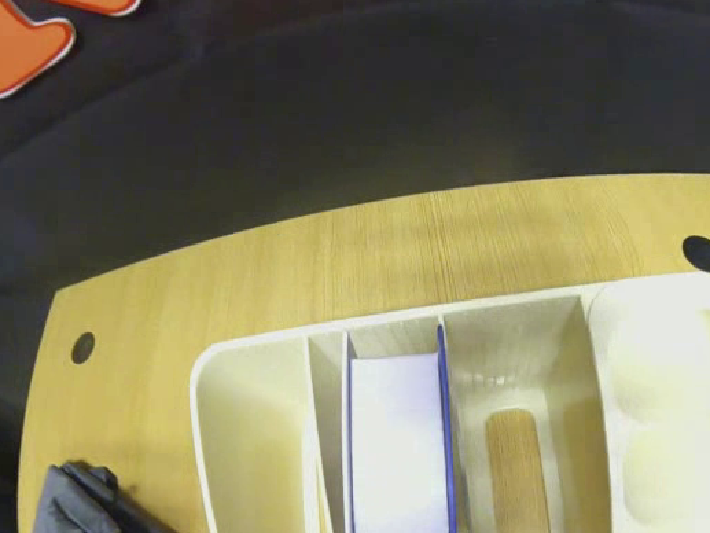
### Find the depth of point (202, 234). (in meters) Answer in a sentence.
It's roughly 0.595 m from the lens.

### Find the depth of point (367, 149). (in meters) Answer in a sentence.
It's roughly 0.464 m from the lens.

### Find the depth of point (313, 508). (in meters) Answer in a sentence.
It's roughly 0.356 m from the lens.

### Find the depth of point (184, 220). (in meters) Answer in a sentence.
It's roughly 0.557 m from the lens.

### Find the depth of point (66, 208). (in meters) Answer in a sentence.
It's roughly 0.478 m from the lens.

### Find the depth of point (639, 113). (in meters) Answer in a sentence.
It's roughly 0.380 m from the lens.

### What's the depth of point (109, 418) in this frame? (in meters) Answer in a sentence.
Point (109, 418) sits about 0.509 m away.

